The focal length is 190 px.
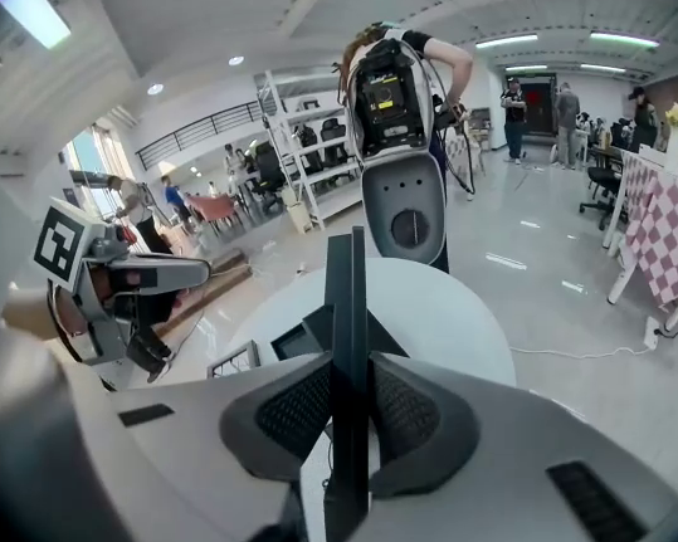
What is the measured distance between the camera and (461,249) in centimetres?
137.5

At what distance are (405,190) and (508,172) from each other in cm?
342.3

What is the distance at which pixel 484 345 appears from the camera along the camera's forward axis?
0.707 ft

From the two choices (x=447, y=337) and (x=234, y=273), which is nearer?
(x=447, y=337)

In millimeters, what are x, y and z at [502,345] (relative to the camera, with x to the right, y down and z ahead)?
(225, 107, 203)

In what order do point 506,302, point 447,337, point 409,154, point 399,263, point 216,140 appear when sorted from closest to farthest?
point 447,337 → point 399,263 → point 409,154 → point 506,302 → point 216,140

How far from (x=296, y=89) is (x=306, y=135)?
1314 millimetres

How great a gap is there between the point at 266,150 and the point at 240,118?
5.71 metres

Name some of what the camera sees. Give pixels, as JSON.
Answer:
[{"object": "handset", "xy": [345, 322]}, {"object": "small flat dark panel", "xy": [297, 341]}]

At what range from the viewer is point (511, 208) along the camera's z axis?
5.172 feet

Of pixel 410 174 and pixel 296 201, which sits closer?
pixel 410 174

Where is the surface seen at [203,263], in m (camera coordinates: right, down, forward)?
(-0.155, -0.007, 0.194)

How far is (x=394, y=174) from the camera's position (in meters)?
0.70

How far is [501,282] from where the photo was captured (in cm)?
100.6

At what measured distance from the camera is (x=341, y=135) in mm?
2708

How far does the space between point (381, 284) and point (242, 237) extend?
10.290 ft

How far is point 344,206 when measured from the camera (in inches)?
101.37

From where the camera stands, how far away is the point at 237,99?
5.42m
